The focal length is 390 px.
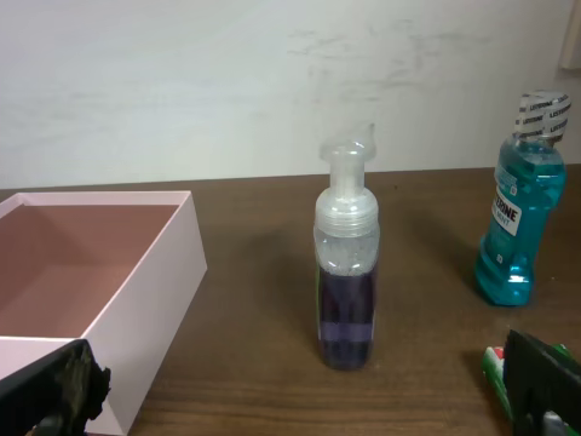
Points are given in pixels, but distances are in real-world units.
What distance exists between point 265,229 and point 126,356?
0.828 feet

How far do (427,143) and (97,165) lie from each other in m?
0.530

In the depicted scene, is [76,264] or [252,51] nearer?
[76,264]

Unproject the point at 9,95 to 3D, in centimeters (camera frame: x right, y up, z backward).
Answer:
(-43.1, 18.8, -58.7)

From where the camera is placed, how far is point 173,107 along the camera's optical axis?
1.926 feet

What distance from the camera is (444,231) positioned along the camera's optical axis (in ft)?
1.496

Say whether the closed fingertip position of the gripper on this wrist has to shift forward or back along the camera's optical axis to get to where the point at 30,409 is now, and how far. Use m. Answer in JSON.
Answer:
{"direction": "back", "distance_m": 0.026}

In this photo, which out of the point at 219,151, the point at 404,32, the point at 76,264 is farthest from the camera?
the point at 219,151

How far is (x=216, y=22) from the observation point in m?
0.525

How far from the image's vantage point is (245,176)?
0.640 metres

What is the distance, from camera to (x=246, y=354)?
316 millimetres

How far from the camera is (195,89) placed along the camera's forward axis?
572mm

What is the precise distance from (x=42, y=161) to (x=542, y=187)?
2.286 ft

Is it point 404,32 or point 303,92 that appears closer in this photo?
point 404,32

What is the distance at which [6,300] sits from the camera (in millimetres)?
383

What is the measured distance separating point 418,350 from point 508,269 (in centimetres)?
10.2

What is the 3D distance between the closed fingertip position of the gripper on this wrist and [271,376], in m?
0.219

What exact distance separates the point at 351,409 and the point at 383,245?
0.207 metres

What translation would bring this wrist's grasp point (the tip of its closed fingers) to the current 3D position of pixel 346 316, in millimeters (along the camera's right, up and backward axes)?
(40, -32, -172)

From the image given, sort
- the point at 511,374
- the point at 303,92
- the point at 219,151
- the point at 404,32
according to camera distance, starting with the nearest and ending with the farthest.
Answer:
the point at 511,374, the point at 404,32, the point at 303,92, the point at 219,151

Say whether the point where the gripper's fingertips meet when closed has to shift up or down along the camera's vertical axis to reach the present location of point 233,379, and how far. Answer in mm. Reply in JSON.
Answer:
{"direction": "down", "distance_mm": 88}

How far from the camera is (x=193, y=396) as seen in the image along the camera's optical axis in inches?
11.19

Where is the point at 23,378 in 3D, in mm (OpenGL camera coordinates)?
(-50, -30, -71)

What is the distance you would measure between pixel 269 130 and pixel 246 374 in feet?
1.290

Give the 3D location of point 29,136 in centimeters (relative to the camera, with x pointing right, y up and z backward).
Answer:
(-42.0, 13.1, -61.9)

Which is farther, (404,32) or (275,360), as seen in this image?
(404,32)

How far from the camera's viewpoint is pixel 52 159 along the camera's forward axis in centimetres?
63.8
